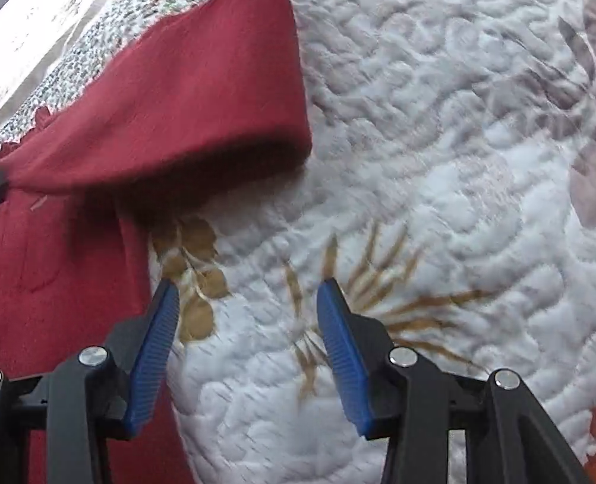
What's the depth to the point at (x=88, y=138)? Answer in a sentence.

From the lens, the point at (x=88, y=138) is about 20.3 centimeters away.

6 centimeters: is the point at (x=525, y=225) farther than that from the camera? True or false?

True.

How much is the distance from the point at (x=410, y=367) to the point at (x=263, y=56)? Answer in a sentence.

Going straight from the point at (x=410, y=367) to the point at (x=263, y=56) covers 16.2 centimeters.

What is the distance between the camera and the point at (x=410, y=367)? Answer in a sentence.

Along the camera's viewing axis, the point at (x=410, y=367) is 7.8 centimeters out.

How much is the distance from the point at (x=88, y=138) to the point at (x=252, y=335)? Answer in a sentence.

The vector from the point at (x=88, y=138) to the point at (x=252, y=335) has a length of 16.3 centimeters.

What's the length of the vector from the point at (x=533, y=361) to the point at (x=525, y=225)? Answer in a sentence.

The distance separating the point at (x=533, y=361) and the point at (x=525, y=225) is roughly 5.3 centimeters.

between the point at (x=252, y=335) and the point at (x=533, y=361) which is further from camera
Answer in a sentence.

Depth comparison of the point at (x=252, y=335) and the point at (x=533, y=361): the farther is the point at (x=252, y=335).

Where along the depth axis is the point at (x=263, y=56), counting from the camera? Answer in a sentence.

Along the camera's viewing axis, the point at (x=263, y=56) is 17.2 centimeters out.

